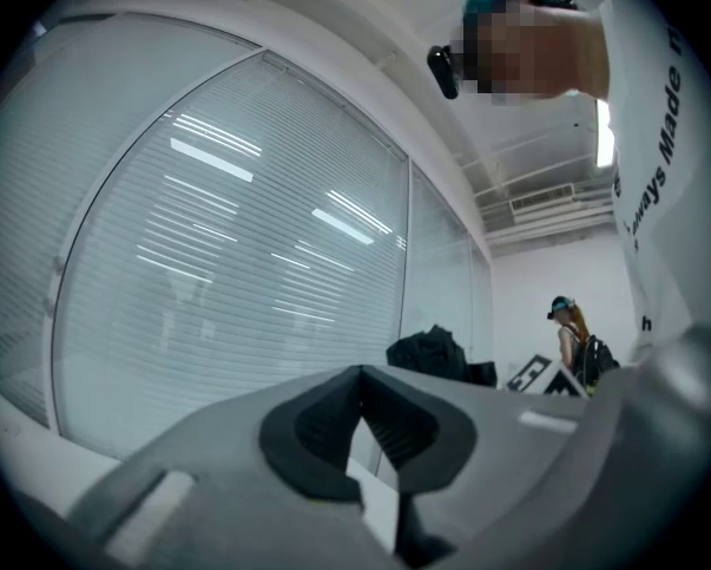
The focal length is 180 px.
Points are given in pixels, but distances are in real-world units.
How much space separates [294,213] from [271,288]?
1.013 ft

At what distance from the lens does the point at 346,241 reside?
788 mm

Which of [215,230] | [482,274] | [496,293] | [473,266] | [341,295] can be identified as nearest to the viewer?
[215,230]

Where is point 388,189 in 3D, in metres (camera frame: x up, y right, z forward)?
(0.611, 0.215, 1.046)

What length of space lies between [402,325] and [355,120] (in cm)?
137.3

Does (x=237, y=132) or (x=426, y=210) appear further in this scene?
(x=426, y=210)

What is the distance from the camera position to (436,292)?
4.138ft

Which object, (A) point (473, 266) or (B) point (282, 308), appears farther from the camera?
(A) point (473, 266)

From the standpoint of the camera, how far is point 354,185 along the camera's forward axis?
86.2 cm

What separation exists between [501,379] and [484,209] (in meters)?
3.02

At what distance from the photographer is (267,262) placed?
56.9 cm

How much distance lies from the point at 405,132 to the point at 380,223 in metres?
1.24

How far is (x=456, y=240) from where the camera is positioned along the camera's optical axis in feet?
5.63

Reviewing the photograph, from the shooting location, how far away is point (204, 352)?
41.7 centimetres

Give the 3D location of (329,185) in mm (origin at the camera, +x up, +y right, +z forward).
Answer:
(467, -120, 763)

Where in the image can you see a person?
(574,334)

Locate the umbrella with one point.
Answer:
[430, 354]

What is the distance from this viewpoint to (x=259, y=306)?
54.2cm

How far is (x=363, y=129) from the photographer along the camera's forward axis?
39.15 inches
